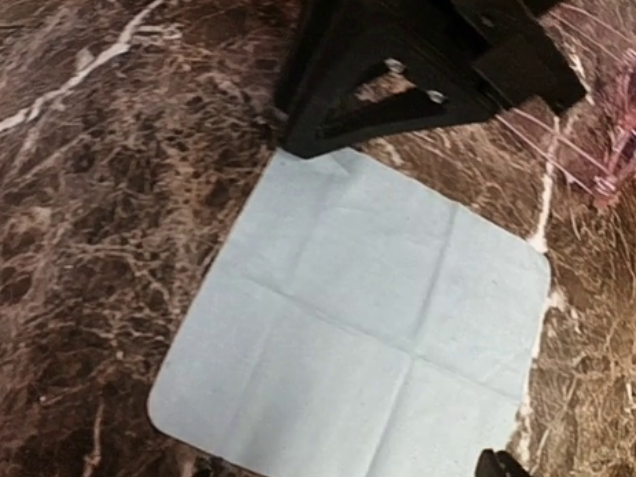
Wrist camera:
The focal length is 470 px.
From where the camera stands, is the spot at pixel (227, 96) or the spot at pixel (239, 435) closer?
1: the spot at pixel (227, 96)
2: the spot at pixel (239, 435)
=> 2: the spot at pixel (239, 435)
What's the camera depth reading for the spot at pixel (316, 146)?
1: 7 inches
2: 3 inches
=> 1: 7 inches
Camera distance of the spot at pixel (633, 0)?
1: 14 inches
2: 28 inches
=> 1: 14 inches
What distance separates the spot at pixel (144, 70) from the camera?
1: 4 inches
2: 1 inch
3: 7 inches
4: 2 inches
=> 3: 7 inches
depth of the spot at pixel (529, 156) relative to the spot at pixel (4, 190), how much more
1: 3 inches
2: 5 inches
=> 1: 3 inches
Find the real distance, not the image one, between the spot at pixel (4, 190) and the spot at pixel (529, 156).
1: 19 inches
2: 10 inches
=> 2: 10 inches
